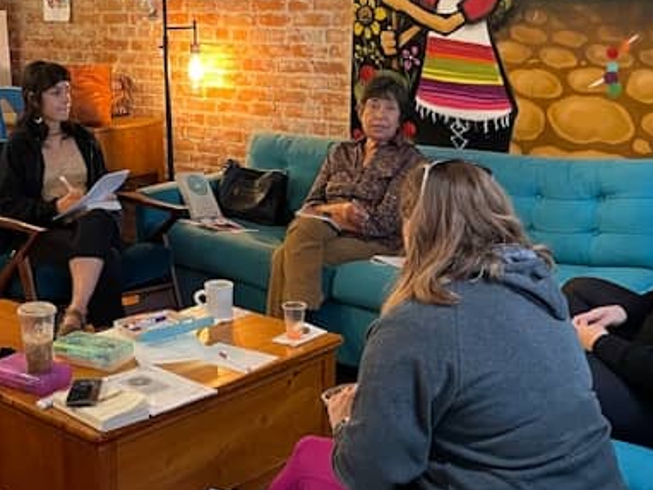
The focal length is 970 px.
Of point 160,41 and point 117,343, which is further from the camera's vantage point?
point 160,41

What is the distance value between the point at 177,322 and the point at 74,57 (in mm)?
3318

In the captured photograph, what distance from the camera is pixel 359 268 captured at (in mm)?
3798

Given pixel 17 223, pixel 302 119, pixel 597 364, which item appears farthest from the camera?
pixel 302 119

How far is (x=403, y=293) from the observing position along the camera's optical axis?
175cm

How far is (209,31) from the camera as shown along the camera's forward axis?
203 inches

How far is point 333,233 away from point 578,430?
227 centimetres

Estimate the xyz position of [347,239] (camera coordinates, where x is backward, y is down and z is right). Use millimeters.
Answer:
(-3940, -24, 76)

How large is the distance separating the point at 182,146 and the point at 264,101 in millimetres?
705

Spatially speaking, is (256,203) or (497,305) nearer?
(497,305)

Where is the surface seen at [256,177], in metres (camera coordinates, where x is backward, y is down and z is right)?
(-4.56, -0.32, -0.33)

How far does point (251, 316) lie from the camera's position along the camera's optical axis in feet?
10.5

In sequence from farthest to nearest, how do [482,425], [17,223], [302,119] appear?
[302,119]
[17,223]
[482,425]

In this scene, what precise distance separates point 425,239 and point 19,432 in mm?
1327

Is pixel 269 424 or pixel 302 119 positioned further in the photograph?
pixel 302 119

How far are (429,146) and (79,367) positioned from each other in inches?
90.8

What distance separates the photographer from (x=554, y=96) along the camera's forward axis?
4193 millimetres

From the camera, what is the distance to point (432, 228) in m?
1.76

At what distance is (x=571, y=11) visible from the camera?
4072 millimetres

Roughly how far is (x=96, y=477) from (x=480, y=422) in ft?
3.62

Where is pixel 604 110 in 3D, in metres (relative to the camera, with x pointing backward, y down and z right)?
(-4.11, -0.54, 1.10)

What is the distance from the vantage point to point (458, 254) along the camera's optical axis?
1728 millimetres

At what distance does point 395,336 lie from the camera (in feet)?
5.52
